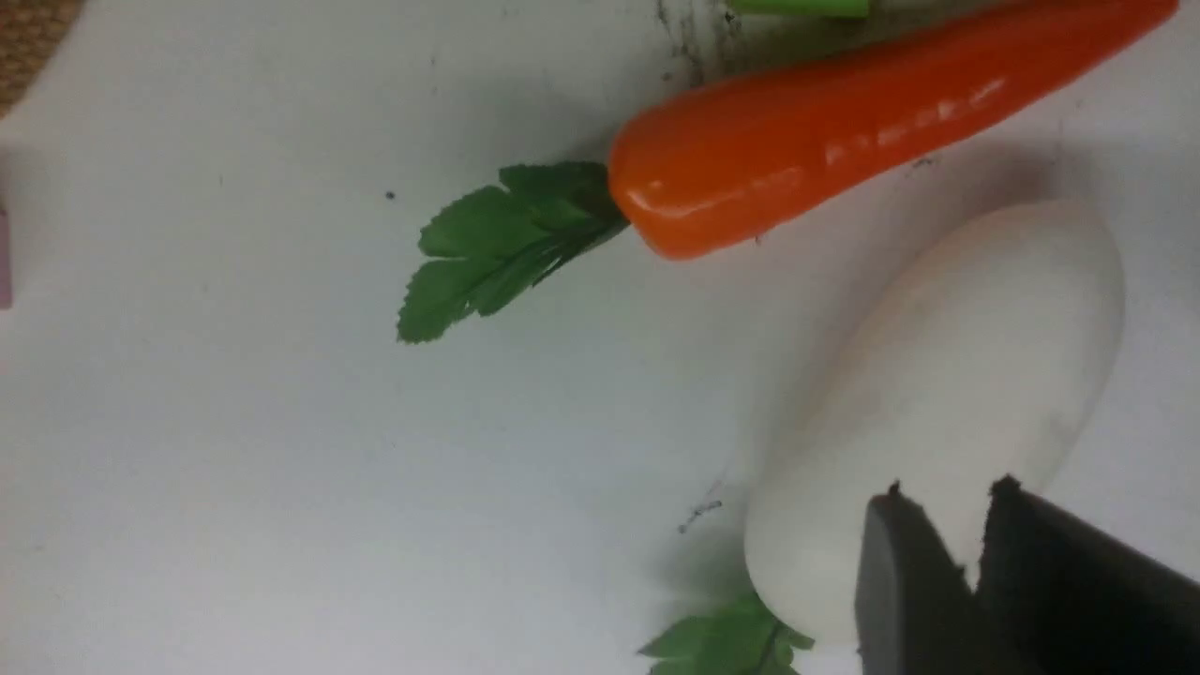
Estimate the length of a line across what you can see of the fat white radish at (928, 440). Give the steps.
Real size ≈ 12.5 cm
Opposite edges: (795, 628), (1092, 212)
Size in the image = sqrt((1092 - 795)^2 + (628 - 212)^2) = 511 px
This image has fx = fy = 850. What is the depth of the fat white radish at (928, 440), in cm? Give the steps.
Depth = focal length * real size / size in the image = 850 * 12.5 / 511 = 20.8 cm
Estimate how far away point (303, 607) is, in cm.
29.5
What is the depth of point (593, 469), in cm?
26.5
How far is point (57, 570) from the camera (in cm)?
31.5
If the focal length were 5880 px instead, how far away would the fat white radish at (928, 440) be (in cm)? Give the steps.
Depth = focal length * real size / size in the image = 5880 * 12.5 / 511 = 143.8 cm
